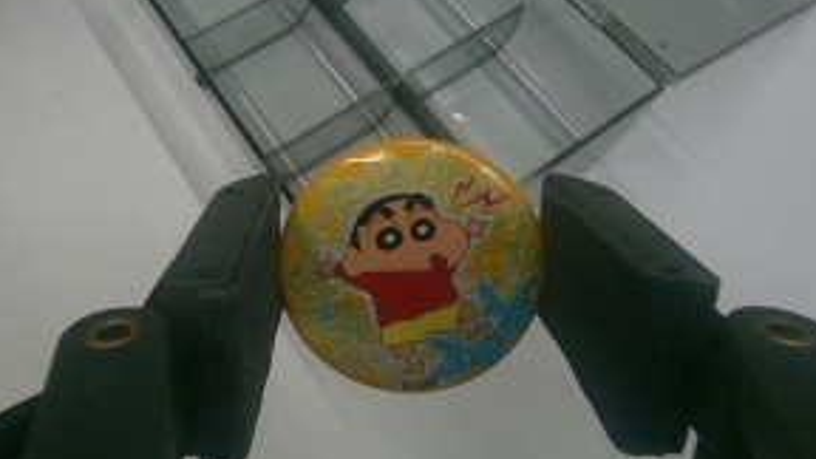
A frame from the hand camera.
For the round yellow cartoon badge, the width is 4 cm.
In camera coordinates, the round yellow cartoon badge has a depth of 8 cm.
